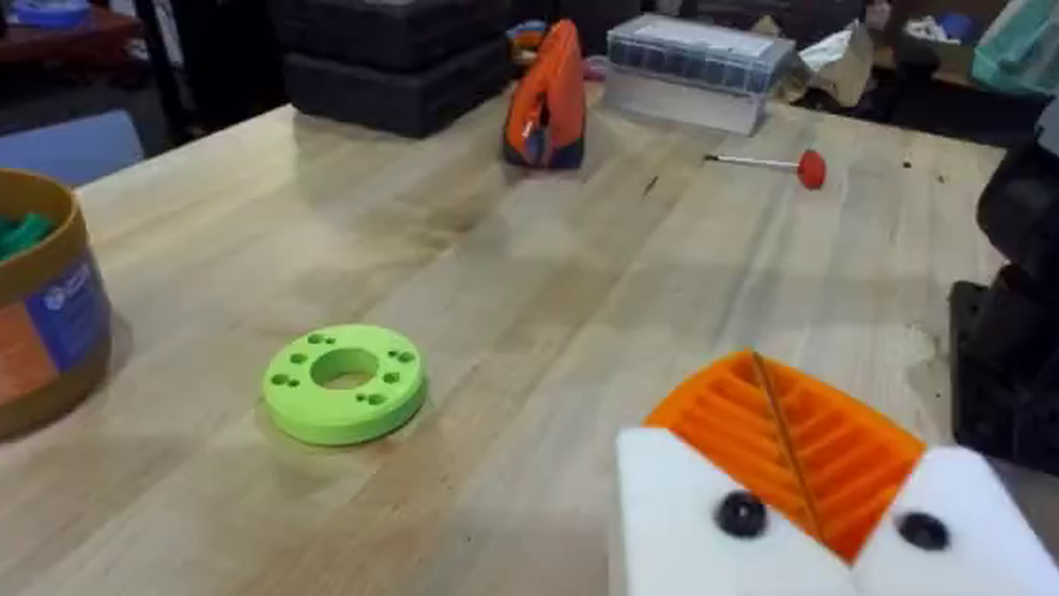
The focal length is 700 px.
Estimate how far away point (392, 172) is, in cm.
65.2
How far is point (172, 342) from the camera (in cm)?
43.4
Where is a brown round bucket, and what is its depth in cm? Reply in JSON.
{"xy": [44, 308], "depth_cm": 34.2}
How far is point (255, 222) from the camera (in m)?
0.561
